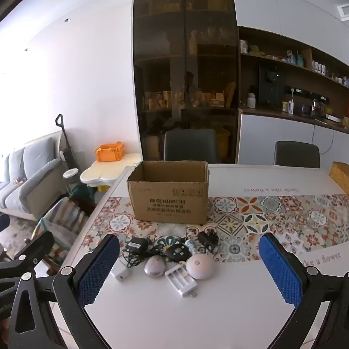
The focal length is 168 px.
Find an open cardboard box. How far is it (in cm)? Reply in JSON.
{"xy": [169, 195], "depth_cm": 46.1}
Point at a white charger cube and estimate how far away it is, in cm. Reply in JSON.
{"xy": [119, 272], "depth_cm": 34.1}
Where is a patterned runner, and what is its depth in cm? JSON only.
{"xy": [269, 217], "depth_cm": 52.9}
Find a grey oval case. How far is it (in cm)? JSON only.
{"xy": [154, 266], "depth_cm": 36.3}
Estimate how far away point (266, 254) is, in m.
0.10
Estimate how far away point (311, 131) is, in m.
1.12
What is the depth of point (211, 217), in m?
0.54
